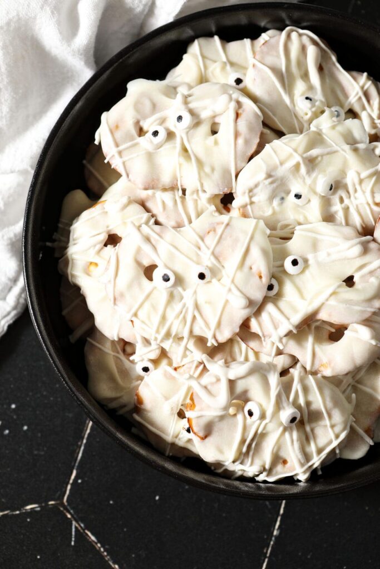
The camera sees the pretzel located at column 265, row 420 at a depth of 36.0 cm.
In camera coordinates, pixel column 64, row 332 has a depth of 39.8 cm.
Going straight from pixel column 201, row 328 to the pretzel located at column 265, row 420 covers 4.6 cm.
The image puts the mummy pretzel located at column 181, row 136 at a depth of 36.7 cm.
The scene depth at pixel column 64, row 207 is 40.3 cm.
